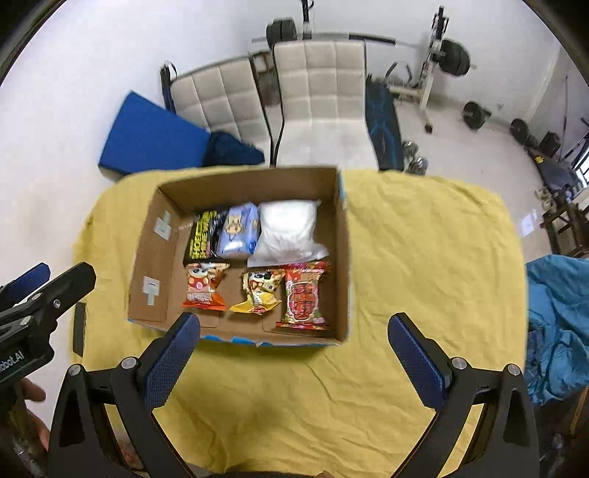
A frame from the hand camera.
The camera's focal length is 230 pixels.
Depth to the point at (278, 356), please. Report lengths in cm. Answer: Its depth is about 33.5 cm.
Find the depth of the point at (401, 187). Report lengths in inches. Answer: Close to 16.5 in.
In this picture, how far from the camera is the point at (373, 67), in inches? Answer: Roughly 55.4 in.
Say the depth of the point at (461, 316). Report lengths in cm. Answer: It's about 31.2 cm away.
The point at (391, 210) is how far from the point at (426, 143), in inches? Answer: Around 58.4 in.
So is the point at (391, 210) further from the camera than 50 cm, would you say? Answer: no
